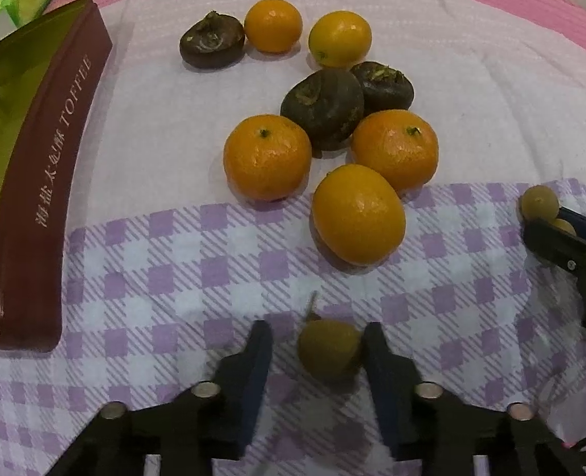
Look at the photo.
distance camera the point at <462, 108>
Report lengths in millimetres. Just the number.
171
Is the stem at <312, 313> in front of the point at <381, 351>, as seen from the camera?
Nope
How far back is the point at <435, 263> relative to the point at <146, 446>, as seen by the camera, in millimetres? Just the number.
74
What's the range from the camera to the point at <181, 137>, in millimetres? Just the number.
156
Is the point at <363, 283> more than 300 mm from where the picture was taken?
Nope
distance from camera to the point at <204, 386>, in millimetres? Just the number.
79
